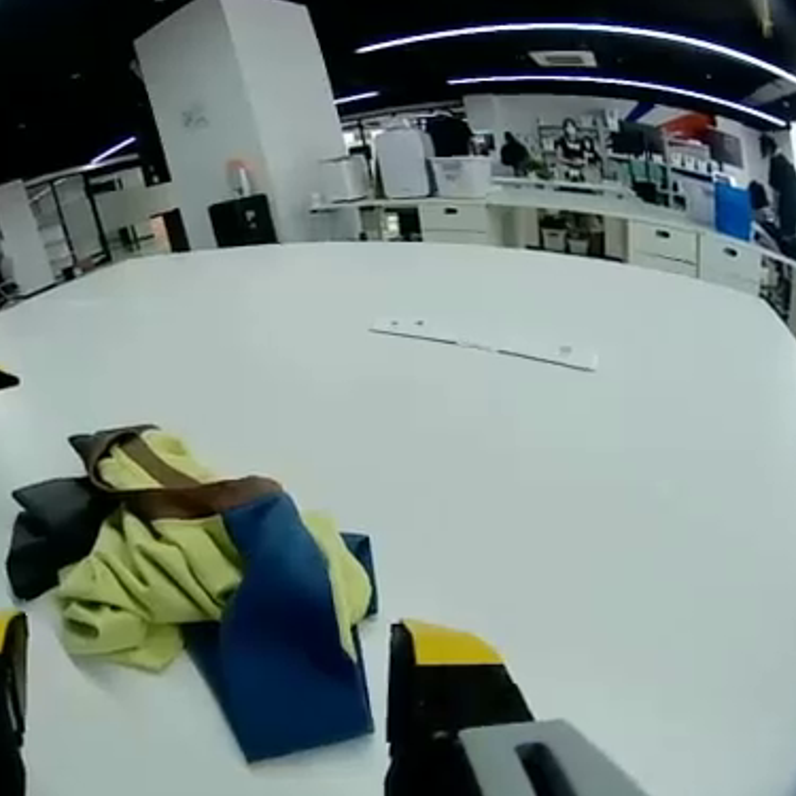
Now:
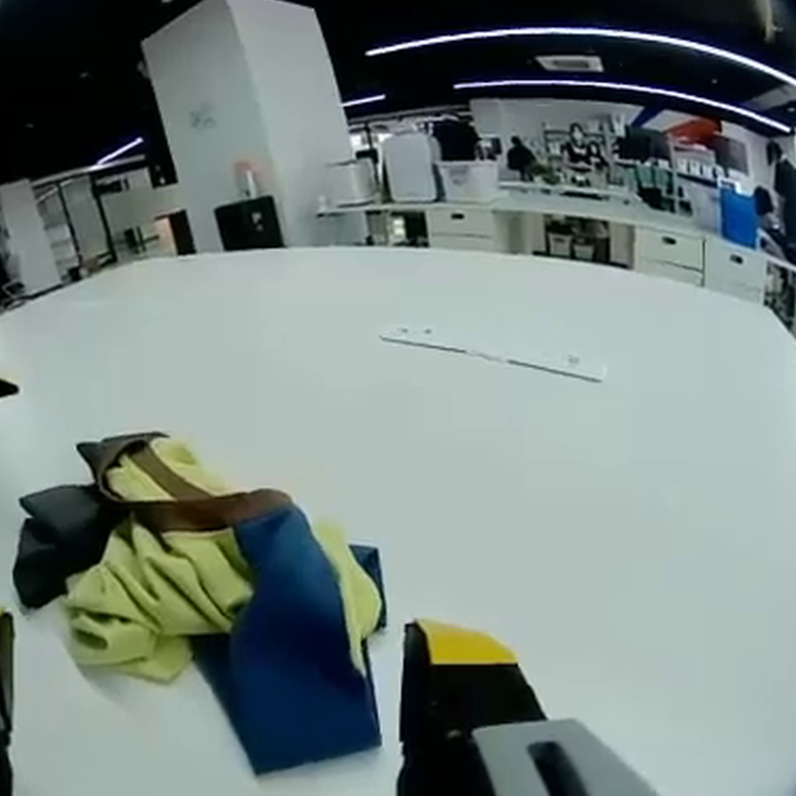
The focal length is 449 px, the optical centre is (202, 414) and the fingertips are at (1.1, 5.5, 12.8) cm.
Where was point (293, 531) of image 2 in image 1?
[282, 517]
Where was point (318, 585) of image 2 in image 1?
[307, 570]
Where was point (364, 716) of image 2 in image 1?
[355, 702]
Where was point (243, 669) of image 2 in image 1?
[232, 657]
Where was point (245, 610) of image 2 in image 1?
[234, 596]
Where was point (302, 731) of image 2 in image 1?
[293, 719]
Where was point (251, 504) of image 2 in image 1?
[238, 491]
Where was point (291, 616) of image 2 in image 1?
[280, 602]
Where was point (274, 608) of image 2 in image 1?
[263, 593]
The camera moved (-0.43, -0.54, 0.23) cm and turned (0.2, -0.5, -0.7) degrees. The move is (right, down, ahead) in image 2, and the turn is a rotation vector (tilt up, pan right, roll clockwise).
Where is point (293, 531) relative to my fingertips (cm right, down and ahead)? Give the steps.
In image 1: (282, 517)
Lens distortion: too large to triangulate
Depth ≈ 20.1 cm
Right of the camera ≈ 4.3 cm
Down from the camera ≈ 5.5 cm
From the fingertips = (right, down, depth) − fingertips = (4.3, 5.5, 20.1) − (1.1, 5.5, 12.8) = (3.2, 0.0, 7.3) cm
If I closed now, would that point be between the fingertips? no
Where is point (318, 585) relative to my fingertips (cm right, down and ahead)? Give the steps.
In image 1: (307, 570)
Lens distortion: too large to triangulate
Depth ≈ 17.4 cm
Right of the camera ≈ 4.9 cm
Down from the camera ≈ 7.1 cm
From the fingertips = (right, down, depth) − fingertips = (4.9, 7.1, 17.4) − (1.1, 5.5, 12.8) = (3.8, 1.6, 4.6) cm
If I closed now, would that point be between the fingertips? no
